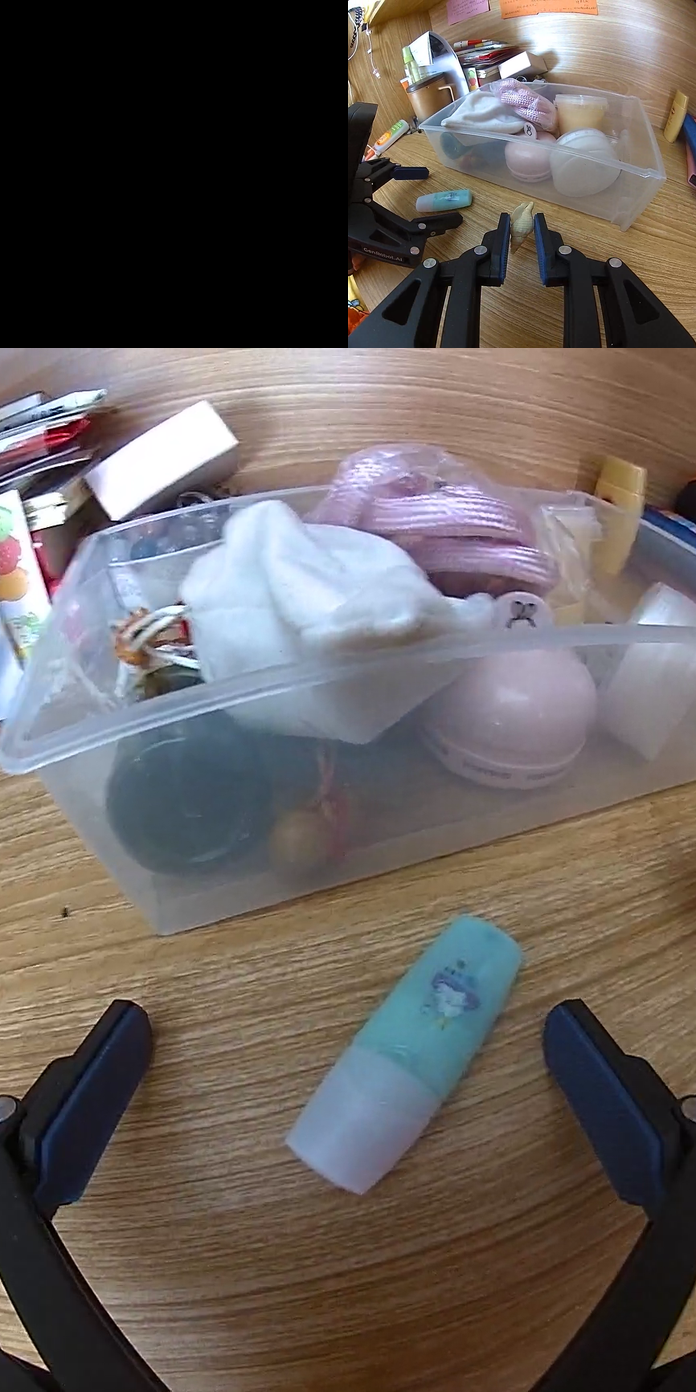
viewer distance to the shell seen at column 521, row 223:
12 cm
the spot at column 597, row 130 ↔ the shell seen at column 521, row 223 distance:
10 cm
3D distance between the spot at column 397, row 79 and the spot at column 451, row 194:
42 cm
the spot at column 397, row 79 depth estimate:
31 cm
farther of the spot at column 597, row 130 and the spot at column 421, row 124:
The spot at column 421, row 124
nearer item, the spot at column 620, row 183 vs the spot at column 490, row 78:
The spot at column 620, row 183
